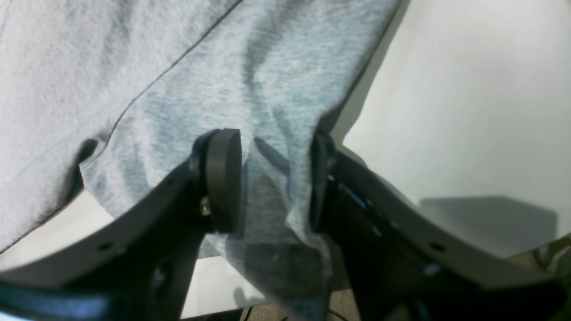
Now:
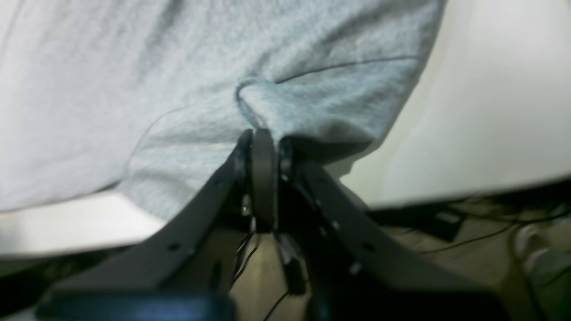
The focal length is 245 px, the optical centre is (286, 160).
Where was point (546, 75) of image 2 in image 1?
[441, 119]
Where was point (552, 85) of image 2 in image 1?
[452, 131]
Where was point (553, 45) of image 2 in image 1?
[443, 81]
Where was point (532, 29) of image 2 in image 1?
[413, 67]
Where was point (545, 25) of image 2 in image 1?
[428, 59]
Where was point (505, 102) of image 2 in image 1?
[402, 158]
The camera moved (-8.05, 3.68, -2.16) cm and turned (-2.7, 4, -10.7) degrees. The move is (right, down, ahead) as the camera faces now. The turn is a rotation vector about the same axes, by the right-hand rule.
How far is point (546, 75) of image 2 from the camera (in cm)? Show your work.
In image 1: (441, 119)
Lens distortion: too large to triangulate
Depth by eye ≈ 13.3 cm
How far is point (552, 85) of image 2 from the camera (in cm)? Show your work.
In image 1: (452, 131)
Lens distortion: too large to triangulate
Depth by eye ≈ 13.2 cm
